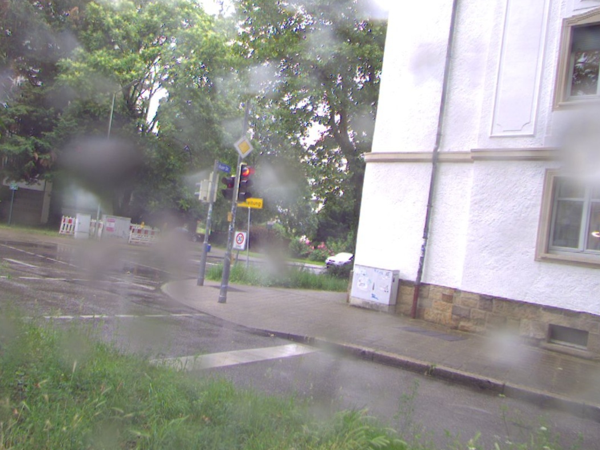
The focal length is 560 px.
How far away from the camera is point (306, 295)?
16.2 meters

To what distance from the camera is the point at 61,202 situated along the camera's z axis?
37633 millimetres

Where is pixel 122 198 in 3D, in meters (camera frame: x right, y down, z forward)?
(-15.24, -2.21, 46.80)

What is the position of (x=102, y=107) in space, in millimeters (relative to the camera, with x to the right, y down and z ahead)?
(-11614, -6667, 31988)

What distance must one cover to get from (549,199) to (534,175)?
0.56m

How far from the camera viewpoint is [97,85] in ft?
105

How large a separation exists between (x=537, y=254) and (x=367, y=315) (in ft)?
12.6

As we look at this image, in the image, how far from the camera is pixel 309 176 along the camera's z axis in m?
21.4

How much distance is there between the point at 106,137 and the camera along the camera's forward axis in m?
31.9

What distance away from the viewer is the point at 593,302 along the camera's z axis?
451 inches

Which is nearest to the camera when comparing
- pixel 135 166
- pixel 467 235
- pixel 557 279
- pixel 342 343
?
pixel 342 343

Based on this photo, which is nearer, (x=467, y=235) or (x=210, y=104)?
(x=467, y=235)

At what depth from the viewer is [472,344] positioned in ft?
37.3

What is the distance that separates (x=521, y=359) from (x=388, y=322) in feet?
10.8

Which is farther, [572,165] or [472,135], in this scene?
[472,135]

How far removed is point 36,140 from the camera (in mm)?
29724

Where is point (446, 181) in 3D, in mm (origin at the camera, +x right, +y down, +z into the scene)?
(3396, -987, 13863)

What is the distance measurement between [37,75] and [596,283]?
32.3 meters

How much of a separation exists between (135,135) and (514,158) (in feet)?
86.2

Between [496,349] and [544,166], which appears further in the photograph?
[544,166]

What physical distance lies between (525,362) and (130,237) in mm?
28737

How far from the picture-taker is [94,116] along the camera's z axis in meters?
35.7

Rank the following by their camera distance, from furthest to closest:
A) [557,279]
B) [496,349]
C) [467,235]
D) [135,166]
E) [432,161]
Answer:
[135,166]
[432,161]
[467,235]
[557,279]
[496,349]
